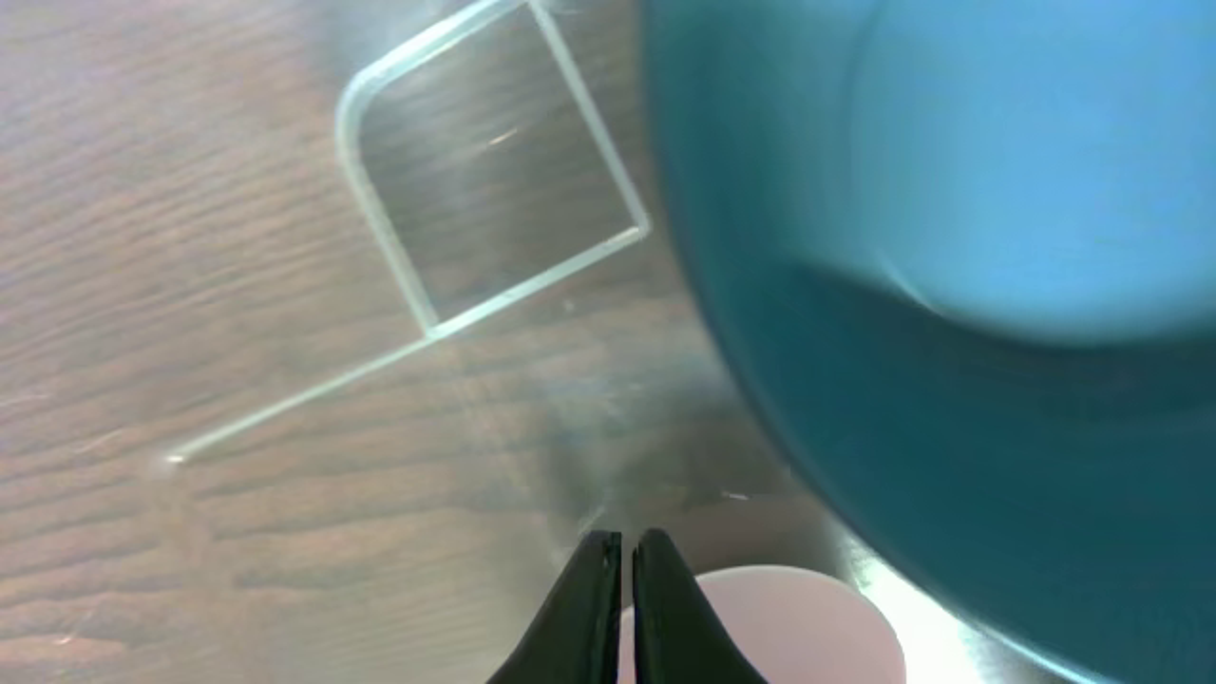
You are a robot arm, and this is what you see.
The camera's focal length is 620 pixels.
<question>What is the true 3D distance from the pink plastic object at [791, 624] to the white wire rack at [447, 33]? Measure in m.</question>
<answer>0.192</answer>
